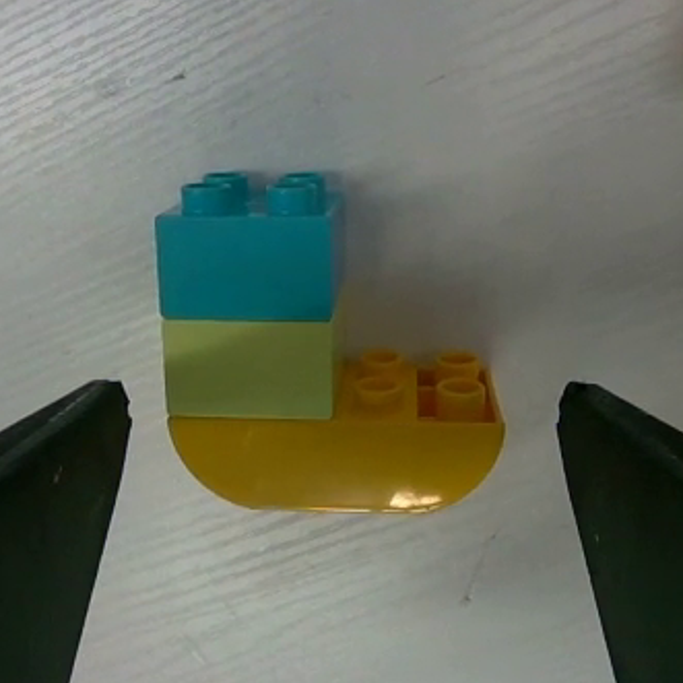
[request] How far into the scene is the yellow-green block at (225, 368), counting from the camera? I need it in centimetres. Return JSON.
[reply] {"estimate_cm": 14.9}
[request] The yellow-green block at (225, 368) is on the left or the right of the end effector? Return JSON.
[reply] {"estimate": "left"}
